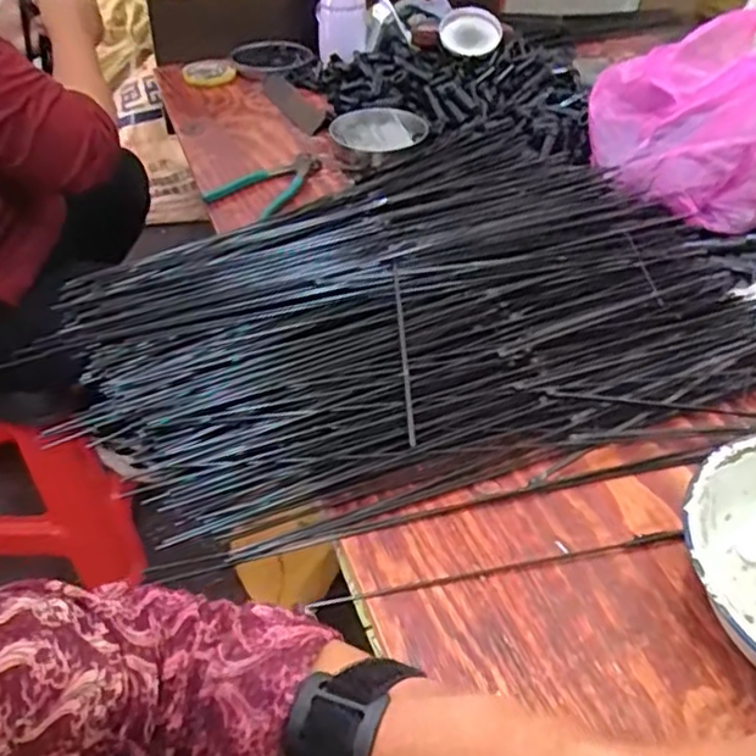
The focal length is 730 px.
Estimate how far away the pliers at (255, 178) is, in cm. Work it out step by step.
Edge pixels: (207, 205), (319, 159)
Real size parallel to the image plane ≈ 14.5 cm
Size in the image = sqrt((319 - 207)^2 + (205 - 159)^2) = 121 px
Distance from the camera = focal length * real size / size in the image = 730 * 14.5 / 121 = 87.5 cm
